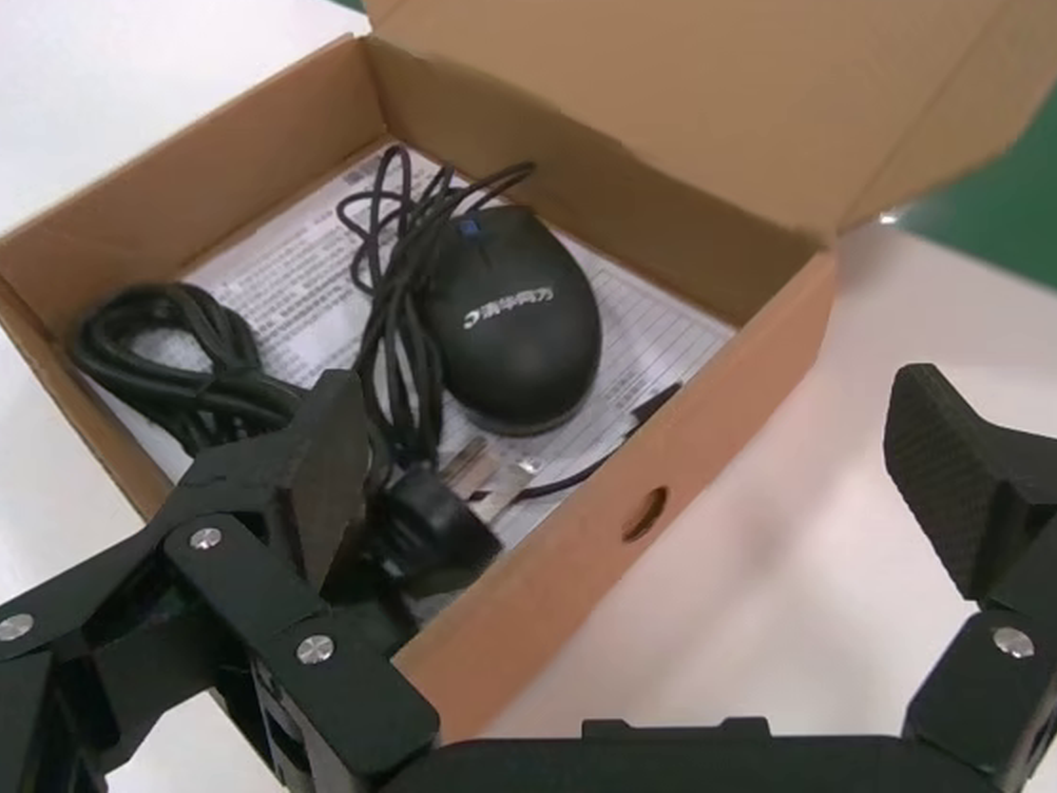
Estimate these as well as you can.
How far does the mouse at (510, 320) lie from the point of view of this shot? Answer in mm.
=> 277 millimetres
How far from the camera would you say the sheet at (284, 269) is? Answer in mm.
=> 353 millimetres
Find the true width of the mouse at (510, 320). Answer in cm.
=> 5.8 centimetres
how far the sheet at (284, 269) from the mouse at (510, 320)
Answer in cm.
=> 13.0 centimetres
